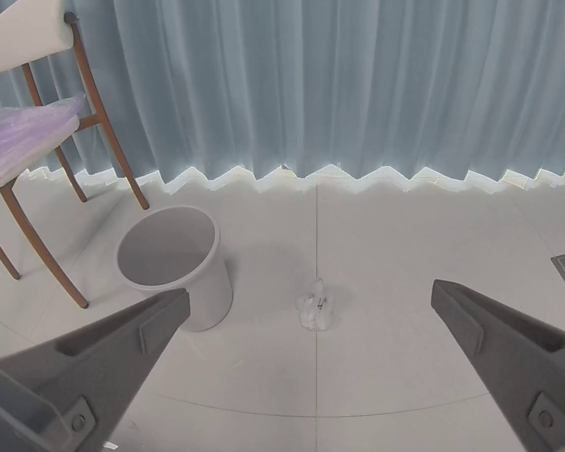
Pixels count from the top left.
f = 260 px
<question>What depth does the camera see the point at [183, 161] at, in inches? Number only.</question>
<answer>40.3</answer>
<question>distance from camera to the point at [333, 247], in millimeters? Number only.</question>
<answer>764</answer>
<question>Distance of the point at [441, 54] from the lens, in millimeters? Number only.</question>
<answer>577</answer>
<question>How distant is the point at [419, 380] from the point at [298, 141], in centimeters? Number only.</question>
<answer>75.5</answer>
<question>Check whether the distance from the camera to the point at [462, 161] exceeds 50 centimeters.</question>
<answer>yes</answer>
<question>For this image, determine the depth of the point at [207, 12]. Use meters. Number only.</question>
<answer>0.626</answer>
